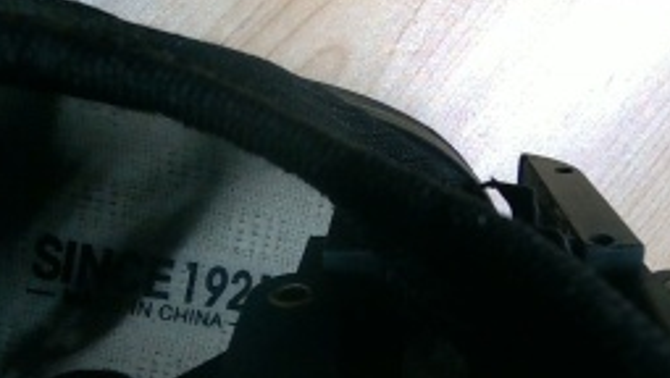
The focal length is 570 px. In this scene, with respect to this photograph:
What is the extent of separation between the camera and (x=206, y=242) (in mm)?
124

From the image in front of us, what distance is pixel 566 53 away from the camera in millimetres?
143

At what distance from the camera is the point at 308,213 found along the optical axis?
124mm

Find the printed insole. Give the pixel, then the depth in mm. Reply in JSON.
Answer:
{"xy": [124, 242], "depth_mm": 123}

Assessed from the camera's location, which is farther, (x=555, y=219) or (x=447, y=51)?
(x=447, y=51)

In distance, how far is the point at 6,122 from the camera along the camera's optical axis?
118mm

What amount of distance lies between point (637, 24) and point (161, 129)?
120 millimetres

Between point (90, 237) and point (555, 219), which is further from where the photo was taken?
point (90, 237)

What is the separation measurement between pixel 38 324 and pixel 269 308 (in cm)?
6.8

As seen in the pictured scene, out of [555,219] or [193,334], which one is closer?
[555,219]

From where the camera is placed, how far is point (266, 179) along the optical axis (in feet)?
0.402

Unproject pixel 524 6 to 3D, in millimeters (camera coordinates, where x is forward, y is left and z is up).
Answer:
(141, -48, 46)

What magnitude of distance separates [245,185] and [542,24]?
3.32 inches

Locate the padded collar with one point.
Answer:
[387,182]

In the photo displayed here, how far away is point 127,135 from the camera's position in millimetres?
120

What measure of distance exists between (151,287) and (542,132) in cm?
10.1

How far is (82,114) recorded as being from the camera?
0.391 feet

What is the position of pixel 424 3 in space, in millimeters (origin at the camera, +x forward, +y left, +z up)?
(139, -22, 45)

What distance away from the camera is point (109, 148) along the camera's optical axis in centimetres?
12.1
